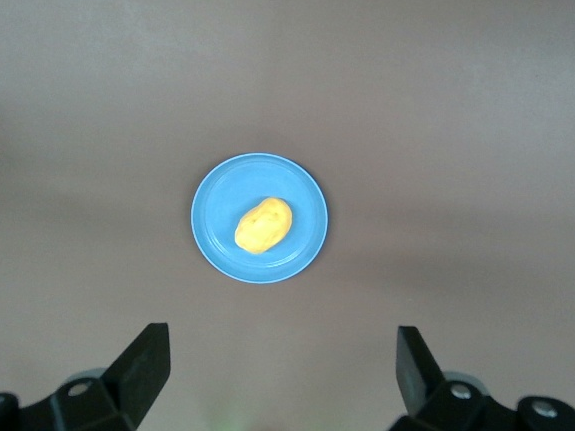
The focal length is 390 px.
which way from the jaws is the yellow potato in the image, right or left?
left
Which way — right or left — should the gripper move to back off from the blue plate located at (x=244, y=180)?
right
